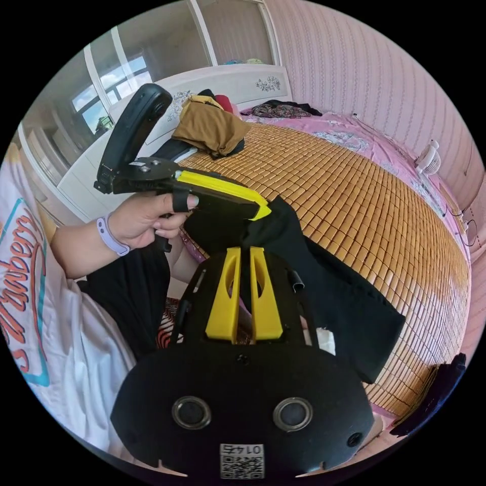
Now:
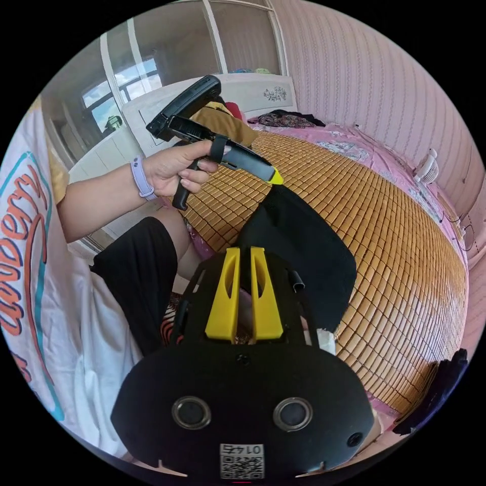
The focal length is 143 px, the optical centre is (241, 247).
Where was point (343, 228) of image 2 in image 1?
[344, 228]
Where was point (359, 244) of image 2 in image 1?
[360, 246]
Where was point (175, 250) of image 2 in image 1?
[168, 260]
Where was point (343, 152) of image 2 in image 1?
[342, 143]
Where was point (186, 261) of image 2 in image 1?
[181, 265]
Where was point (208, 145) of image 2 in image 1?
moved
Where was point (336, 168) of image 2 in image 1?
[335, 161]
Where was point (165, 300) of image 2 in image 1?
[159, 311]
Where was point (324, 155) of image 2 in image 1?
[322, 146]
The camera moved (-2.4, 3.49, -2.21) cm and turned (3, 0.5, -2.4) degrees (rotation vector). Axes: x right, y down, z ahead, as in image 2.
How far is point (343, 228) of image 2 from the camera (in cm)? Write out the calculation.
In image 1: (344, 228)
Lens distortion: too large to triangulate
Depth ≈ 35.9 cm
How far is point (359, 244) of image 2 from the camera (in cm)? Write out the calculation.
In image 1: (360, 246)
Lens distortion: too large to triangulate
Depth ≈ 32.5 cm
